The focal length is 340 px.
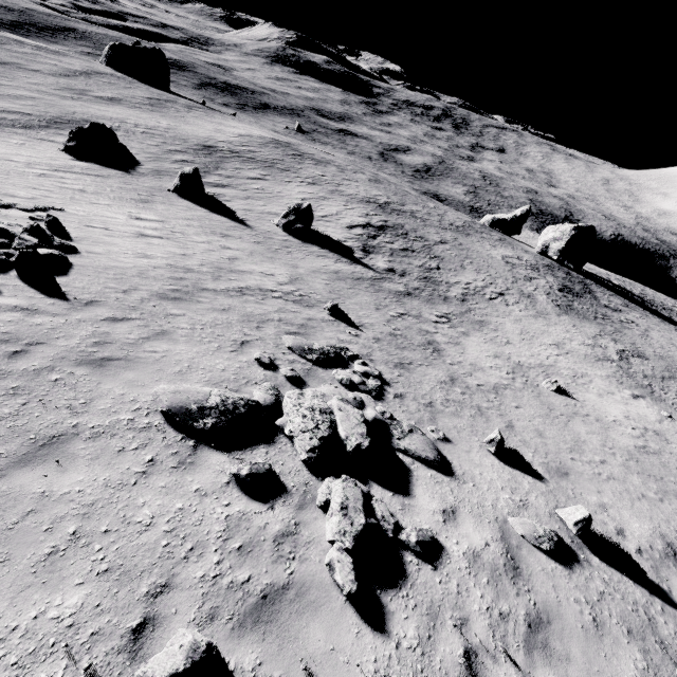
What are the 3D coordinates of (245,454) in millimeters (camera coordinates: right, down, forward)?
(-1729, 2164, 6324)

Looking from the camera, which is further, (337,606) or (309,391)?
(309,391)

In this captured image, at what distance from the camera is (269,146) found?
1950 inches

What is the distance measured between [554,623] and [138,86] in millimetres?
83276

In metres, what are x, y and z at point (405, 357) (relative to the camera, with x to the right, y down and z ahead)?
(2.75, 0.76, 13.85)

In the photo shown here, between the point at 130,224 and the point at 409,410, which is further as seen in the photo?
the point at 130,224

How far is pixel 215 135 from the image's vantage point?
1796 inches

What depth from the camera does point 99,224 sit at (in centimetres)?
1573

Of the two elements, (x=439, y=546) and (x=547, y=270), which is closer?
(x=439, y=546)

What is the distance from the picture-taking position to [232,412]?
22.4 ft

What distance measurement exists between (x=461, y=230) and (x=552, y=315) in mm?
20344

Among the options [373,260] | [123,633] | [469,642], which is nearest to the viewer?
[123,633]

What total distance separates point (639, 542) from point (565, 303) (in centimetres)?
2824

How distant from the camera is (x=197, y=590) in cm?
415

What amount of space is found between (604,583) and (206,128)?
195 feet

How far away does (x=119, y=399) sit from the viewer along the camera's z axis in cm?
647

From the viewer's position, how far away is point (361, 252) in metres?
26.7

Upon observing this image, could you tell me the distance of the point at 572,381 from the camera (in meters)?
18.0

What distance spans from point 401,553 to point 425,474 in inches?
92.5

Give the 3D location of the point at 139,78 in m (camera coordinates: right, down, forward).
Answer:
(-40.87, -53.22, 69.38)

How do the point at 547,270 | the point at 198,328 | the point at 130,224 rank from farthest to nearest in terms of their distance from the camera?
1. the point at 547,270
2. the point at 130,224
3. the point at 198,328

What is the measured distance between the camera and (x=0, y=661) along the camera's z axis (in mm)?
3188

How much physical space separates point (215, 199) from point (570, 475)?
93.0 ft
